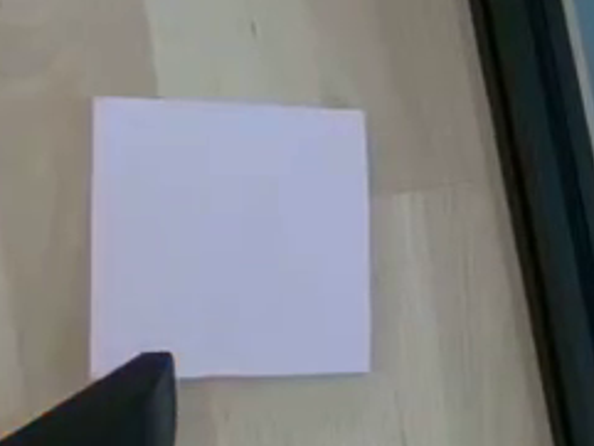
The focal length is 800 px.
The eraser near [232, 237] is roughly 78 mm across.
